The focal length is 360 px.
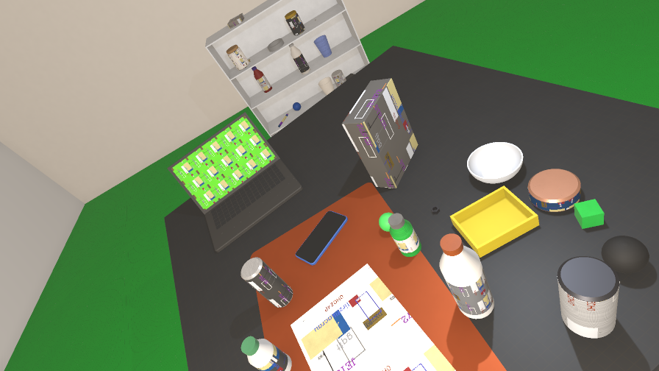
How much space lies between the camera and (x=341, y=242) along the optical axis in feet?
2.844

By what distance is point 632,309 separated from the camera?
52.7 cm

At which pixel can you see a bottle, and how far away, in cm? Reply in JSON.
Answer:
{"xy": [465, 277], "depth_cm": 53.0}

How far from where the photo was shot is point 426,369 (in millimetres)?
596

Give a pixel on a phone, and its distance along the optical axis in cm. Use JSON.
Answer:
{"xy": [321, 237], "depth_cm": 89.8}

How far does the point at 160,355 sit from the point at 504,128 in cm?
219.1

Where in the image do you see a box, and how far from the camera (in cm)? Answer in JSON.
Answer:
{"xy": [381, 133], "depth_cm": 83.3}

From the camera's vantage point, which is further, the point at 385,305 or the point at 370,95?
the point at 370,95

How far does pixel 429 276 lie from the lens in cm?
70.5

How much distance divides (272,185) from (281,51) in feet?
4.652

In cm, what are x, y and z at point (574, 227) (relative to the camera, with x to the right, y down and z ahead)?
(43.5, 7.4, 64.4)

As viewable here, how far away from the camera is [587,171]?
705 millimetres

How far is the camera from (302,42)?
2272 mm

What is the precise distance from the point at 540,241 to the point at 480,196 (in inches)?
6.17

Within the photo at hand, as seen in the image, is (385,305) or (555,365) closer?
(555,365)

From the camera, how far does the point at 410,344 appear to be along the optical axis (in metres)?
0.634

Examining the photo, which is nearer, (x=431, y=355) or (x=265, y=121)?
(x=431, y=355)

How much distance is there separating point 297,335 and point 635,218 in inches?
25.50

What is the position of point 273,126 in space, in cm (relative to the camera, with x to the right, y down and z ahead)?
(-38.1, -40.1, 245.8)

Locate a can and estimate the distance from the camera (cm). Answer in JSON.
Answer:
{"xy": [266, 282], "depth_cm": 75.4}

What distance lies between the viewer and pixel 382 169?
0.870 metres
